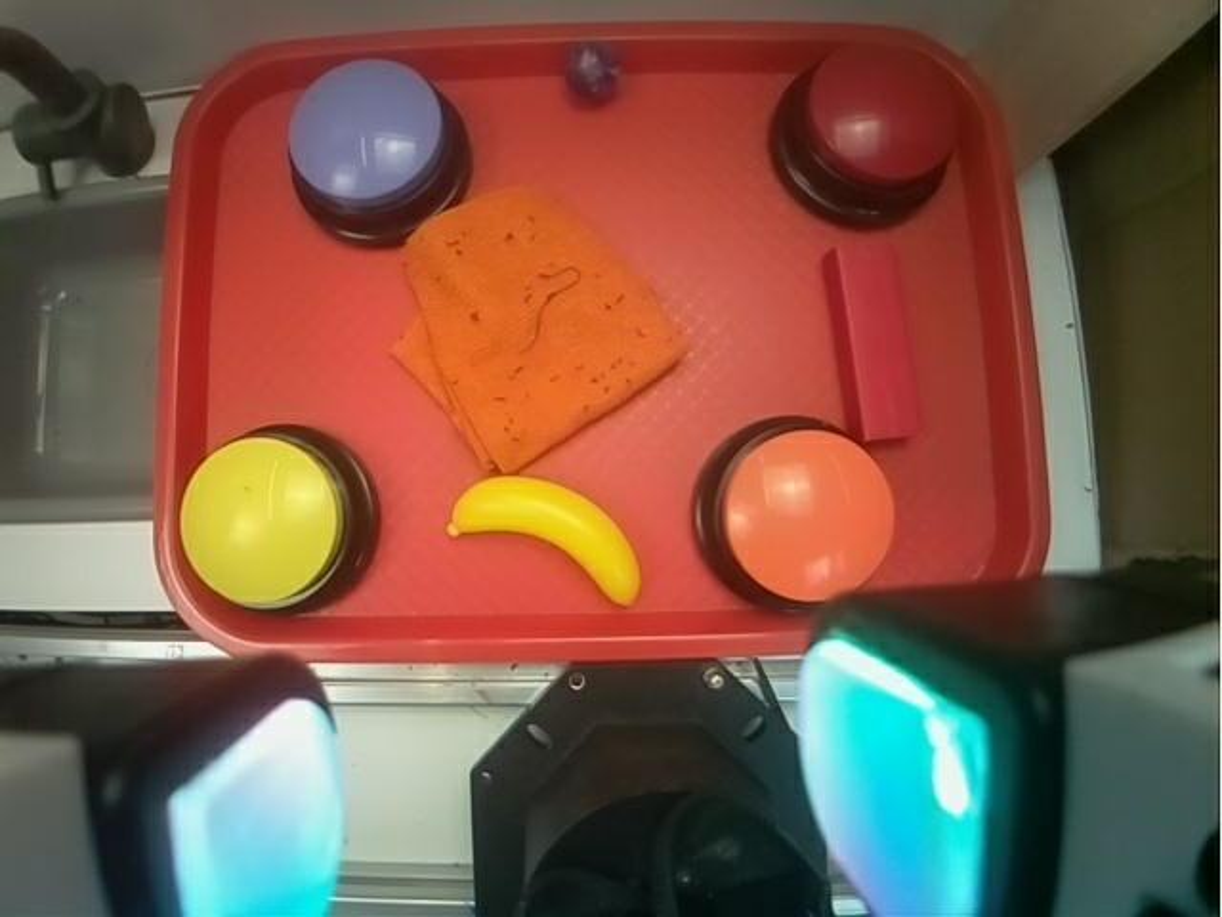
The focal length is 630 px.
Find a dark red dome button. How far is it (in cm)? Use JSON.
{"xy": [877, 119], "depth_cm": 28.2}
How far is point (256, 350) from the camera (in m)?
0.300
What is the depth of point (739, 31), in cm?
29.9
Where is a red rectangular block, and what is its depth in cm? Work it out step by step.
Pixel: (873, 342)
Edge pixels: (856, 245), (888, 439)
Span in the image = sqrt((888 - 856)^2 + (439 - 245)^2) = 197 px
Actual span ≈ 9.4 cm
Depth = focal length * actual span / span in the image = 630 * 9.4 / 197 = 30.1 cm
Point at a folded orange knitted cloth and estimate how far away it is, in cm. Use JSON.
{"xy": [539, 325], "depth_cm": 29.2}
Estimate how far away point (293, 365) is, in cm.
29.9
